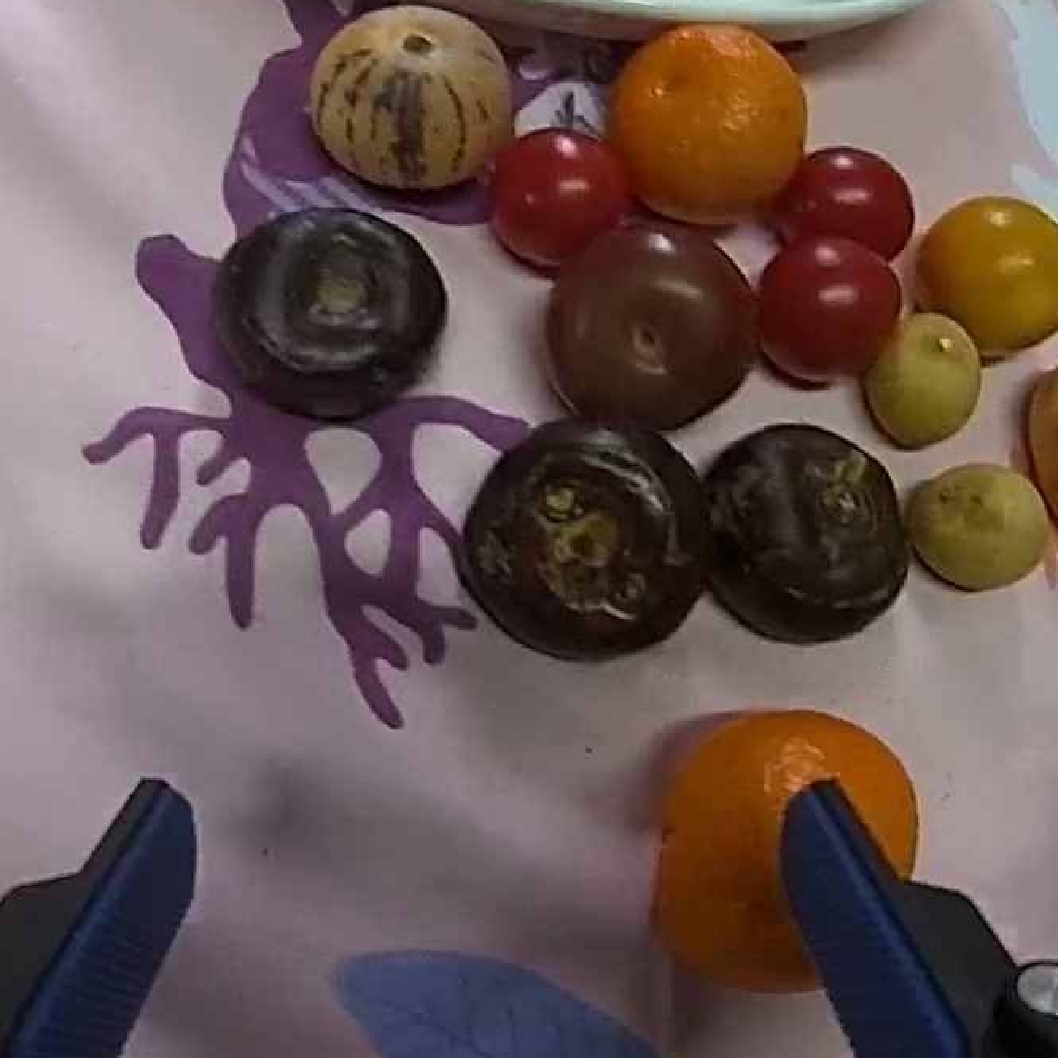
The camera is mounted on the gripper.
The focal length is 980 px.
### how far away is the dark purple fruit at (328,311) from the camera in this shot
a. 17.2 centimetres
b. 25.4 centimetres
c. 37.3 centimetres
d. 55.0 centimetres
a

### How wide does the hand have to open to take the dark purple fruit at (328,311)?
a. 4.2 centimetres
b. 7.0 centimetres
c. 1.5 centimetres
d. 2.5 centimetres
a

